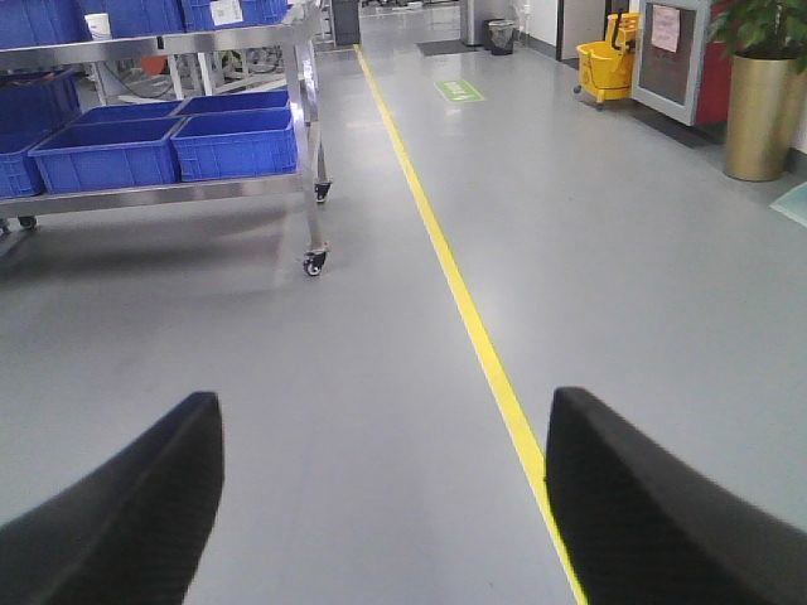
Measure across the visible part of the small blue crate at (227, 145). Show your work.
Physical span ≈ 39.7 cm
Endpoints: (176, 151), (294, 139)
Span in pixels = √((294 − 176)² + (151 − 139)²) = 119 px
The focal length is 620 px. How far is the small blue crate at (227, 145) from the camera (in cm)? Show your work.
Distance from the camera = focal length × physical span ÷ span in pixels = 620 × 39.7 ÷ 119 = 206.8 cm
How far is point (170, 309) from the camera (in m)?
2.132
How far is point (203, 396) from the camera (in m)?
0.131
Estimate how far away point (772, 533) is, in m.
0.076
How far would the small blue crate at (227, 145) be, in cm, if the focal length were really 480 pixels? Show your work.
Distance from the camera = focal length × physical span ÷ span in pixels = 480 × 39.7 ÷ 119 = 160.1 cm
